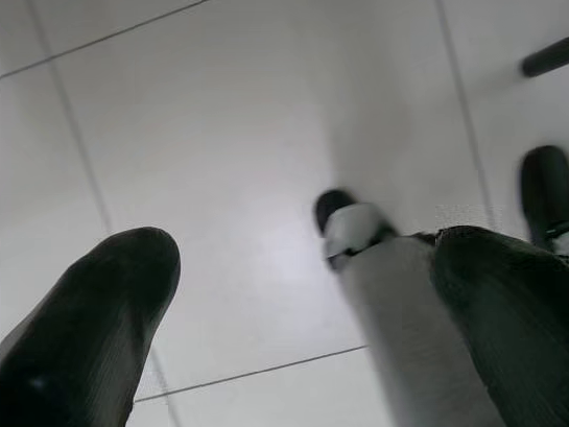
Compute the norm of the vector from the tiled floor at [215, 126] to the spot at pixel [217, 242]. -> Around 6.8 inches.
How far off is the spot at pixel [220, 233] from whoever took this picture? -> Around 25.2 inches.
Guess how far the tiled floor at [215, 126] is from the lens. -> Around 24.5 inches.
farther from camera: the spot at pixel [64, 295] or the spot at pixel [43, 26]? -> The spot at pixel [43, 26].
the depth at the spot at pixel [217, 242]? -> Around 25.3 inches.
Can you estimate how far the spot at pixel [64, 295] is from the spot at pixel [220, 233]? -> Around 22.8 inches.
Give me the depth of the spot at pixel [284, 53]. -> Around 23.8 inches.
